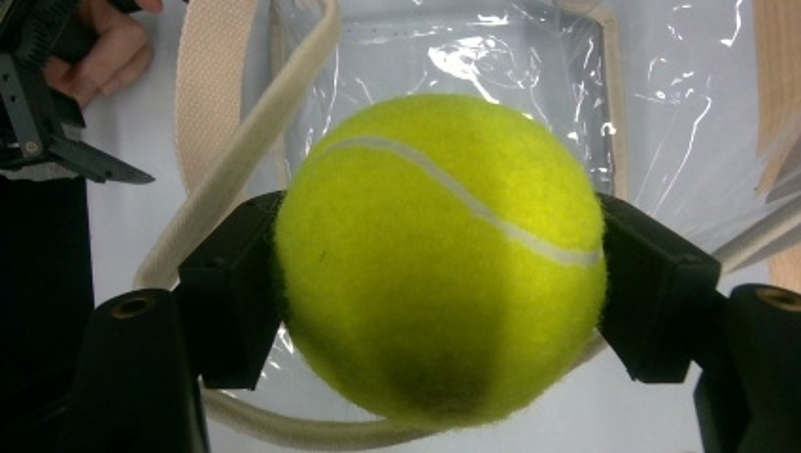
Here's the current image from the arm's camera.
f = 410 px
[INFO] width of the yellow tennis ball @ (441, 221) in scene: 6.0 cm
[INFO] viewer distance to the yellow tennis ball @ (441, 221): 6.7 cm
